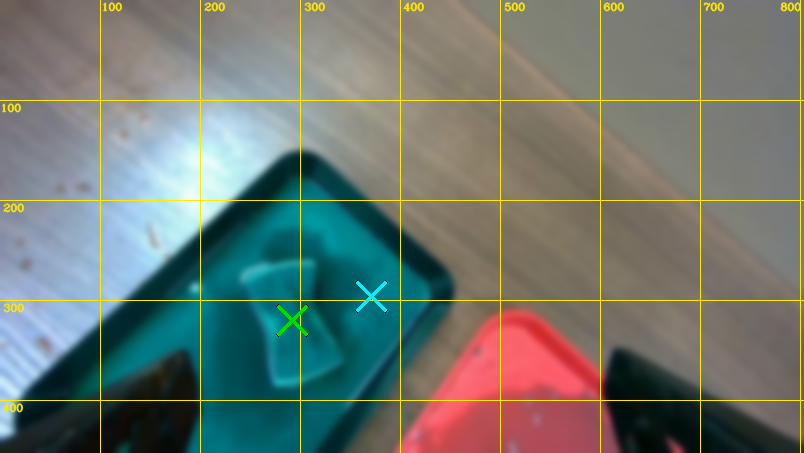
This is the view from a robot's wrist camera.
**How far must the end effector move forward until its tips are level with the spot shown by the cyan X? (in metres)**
~0.227 m.

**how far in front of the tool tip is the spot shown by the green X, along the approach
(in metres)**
~0.178 m.

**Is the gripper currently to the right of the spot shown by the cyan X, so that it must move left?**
Yes.

